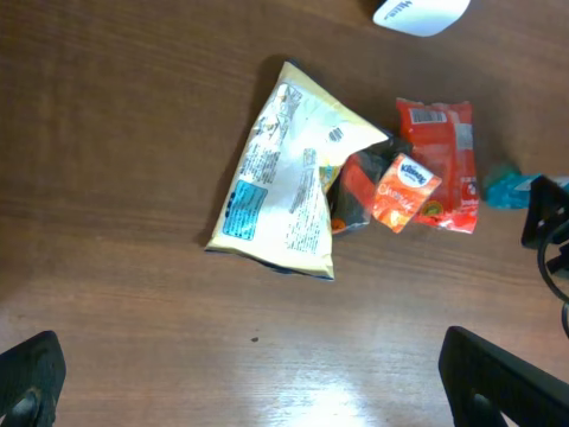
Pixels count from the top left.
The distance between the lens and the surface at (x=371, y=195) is 43.8 centimetres.
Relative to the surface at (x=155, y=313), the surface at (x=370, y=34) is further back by 6.0 centimetres.
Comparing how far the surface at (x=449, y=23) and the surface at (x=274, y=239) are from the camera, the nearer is the surface at (x=274, y=239).
